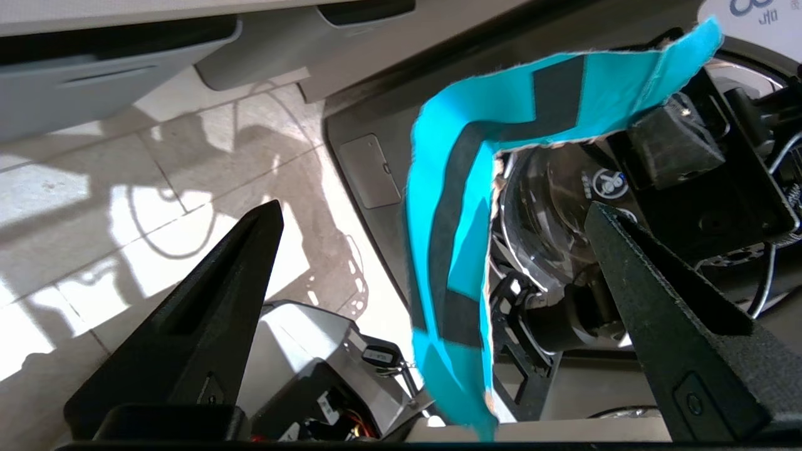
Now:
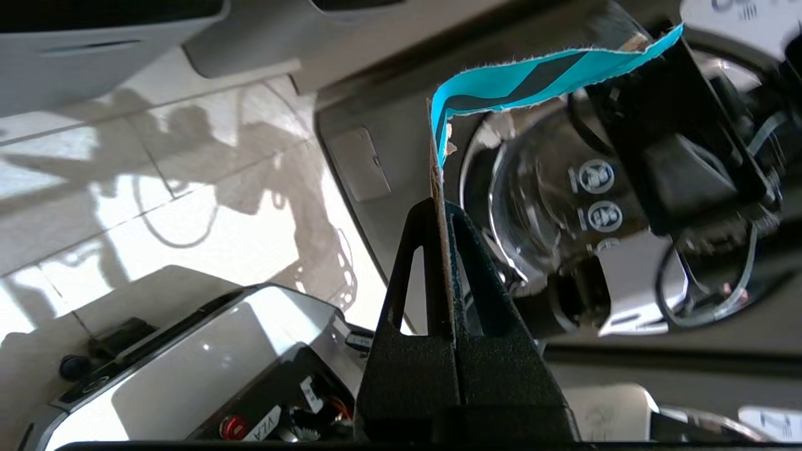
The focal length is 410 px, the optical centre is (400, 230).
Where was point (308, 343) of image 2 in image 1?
[324, 358]
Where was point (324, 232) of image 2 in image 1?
[334, 239]
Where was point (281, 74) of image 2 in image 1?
[289, 83]
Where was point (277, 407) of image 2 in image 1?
[295, 424]
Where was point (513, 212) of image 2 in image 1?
[524, 217]
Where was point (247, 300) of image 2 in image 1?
[264, 319]
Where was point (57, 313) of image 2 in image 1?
[76, 332]
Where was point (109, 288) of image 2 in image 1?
[125, 305]
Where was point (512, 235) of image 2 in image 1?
[524, 241]
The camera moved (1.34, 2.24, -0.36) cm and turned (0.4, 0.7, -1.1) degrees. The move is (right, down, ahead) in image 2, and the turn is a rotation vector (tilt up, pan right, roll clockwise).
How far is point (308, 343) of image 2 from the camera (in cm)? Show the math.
Same point in image 1: (324, 358)
Lens distortion: small
Corrected for the turn = (324, 358) rotated by (-0.4, -0.7, 1.1) degrees = (316, 360)
Disparity in y = 360 − 343 = 17 px
Pixels from centre = 360 − 230 = 130 px
Depth = (focal length × move down − pixels from centre × move ahead) / disparity = (410 × 2.24 − 130 × (-0.36)) / 17 = (918.4 − (-46.8)) / 17 = 965.2 / 17 = 56.8 cm
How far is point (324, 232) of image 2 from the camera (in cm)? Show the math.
Same point in image 1: (334, 239)
Lens distortion: small
Corrected for the turn = (334, 239) rotated by (-0.4, -0.7, 1.1) degrees = (329, 241)
Disparity in y = 241 − 232 = 9 px, too small to triangulate
Depth by eye ≈ 99.6 cm
